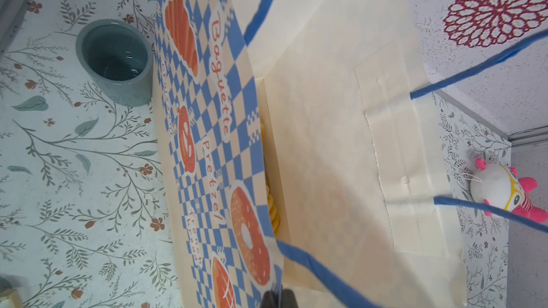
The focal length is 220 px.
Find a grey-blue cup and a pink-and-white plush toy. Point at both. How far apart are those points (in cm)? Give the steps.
Grey-blue cup: at (114, 51), depth ~ 30.3 cm
Pink-and-white plush toy: at (498, 189), depth ~ 52.6 cm
Offset in the image plane ~ 76.4 cm
Depth offset = 52.6 - 30.3 = 22.3 cm
Distance = sqrt(offset in the image plane**2 + depth offset**2) = sqrt(76.4**2 + 22.3**2) = 79.6 cm
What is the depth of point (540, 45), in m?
0.464
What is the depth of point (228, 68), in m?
0.086
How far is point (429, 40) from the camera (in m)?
0.515
